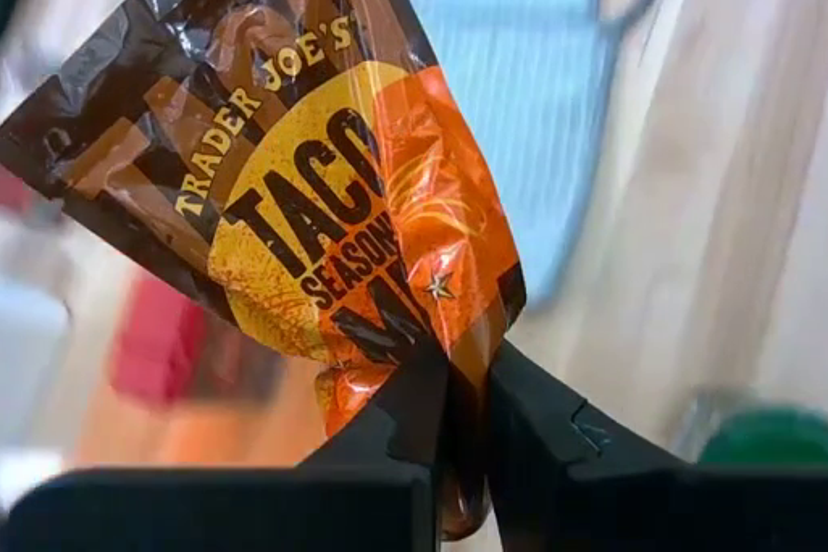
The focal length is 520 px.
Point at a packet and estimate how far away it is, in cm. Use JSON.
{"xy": [242, 134], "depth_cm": 11.0}
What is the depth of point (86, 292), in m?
0.39
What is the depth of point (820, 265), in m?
0.23
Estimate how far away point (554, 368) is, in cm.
26.6
